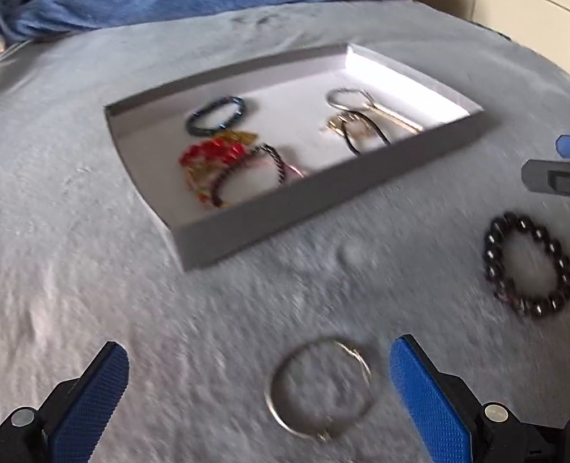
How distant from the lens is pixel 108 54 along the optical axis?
507mm

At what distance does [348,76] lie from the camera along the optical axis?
0.37 metres

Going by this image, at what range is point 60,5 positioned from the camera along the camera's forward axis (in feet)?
2.08

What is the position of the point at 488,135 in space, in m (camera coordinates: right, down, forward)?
(0.211, -0.101, 0.306)

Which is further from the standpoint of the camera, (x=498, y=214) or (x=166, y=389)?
(x=498, y=214)

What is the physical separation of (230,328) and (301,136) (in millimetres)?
177

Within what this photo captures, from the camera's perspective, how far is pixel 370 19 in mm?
664

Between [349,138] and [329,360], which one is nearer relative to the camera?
[329,360]

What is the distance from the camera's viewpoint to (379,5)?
0.83 m

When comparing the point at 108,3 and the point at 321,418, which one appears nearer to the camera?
the point at 321,418

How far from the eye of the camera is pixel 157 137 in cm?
28.4

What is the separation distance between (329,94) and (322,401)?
0.29 m

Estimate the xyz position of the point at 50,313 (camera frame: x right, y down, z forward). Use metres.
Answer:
(-0.136, 0.046, 0.164)

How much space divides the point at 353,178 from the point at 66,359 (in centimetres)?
19.6

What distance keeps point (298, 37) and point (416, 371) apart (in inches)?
22.12

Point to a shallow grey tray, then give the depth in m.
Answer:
(317, 203), 0.208 m

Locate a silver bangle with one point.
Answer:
[319,398]

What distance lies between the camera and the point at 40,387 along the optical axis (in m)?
0.13

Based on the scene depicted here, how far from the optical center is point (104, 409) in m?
0.08

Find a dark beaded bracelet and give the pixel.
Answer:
(526, 265)
